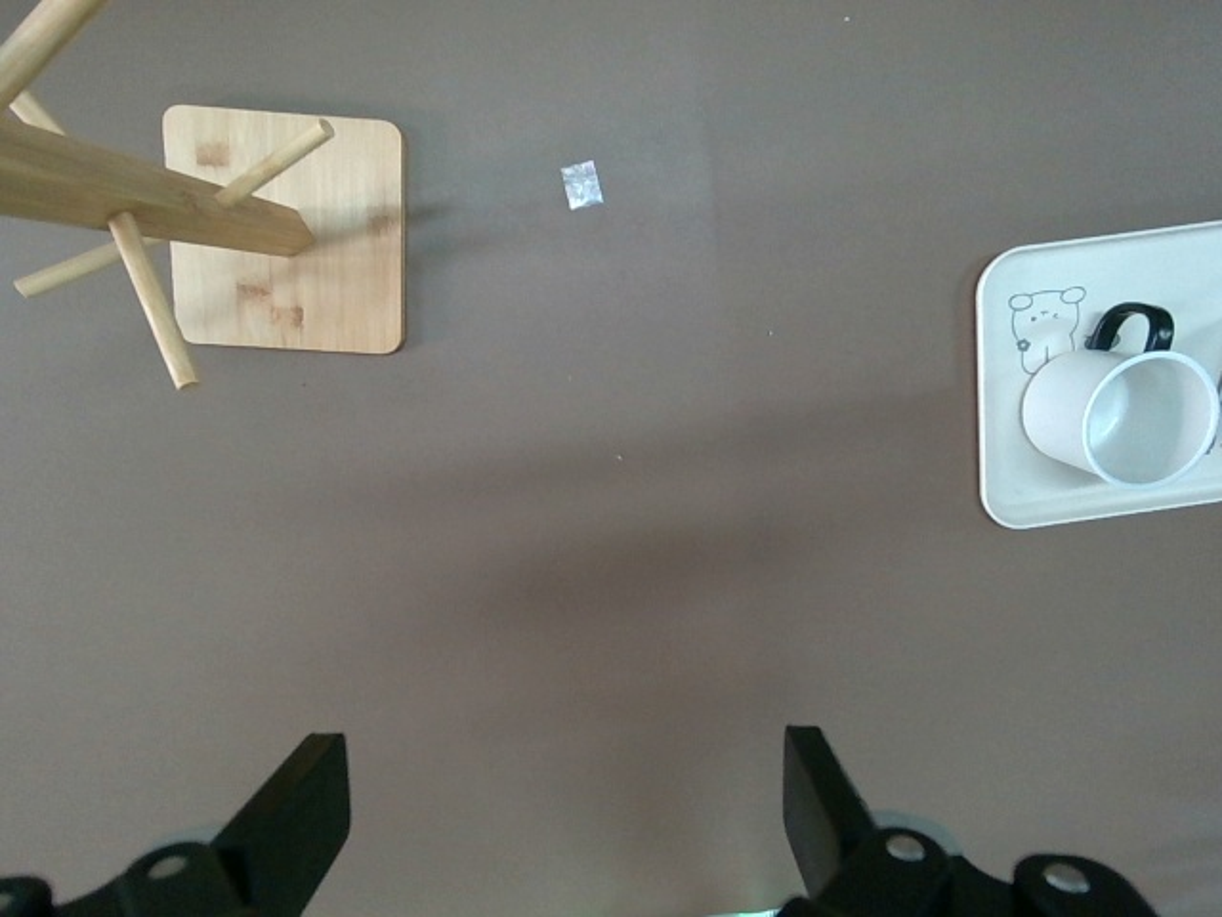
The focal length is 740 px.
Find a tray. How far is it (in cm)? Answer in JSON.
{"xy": [1041, 295], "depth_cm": 55.7}
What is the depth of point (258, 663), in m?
0.592
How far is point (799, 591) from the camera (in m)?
0.599
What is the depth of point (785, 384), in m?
0.563
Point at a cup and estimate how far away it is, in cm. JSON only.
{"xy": [1121, 419], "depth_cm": 58.1}
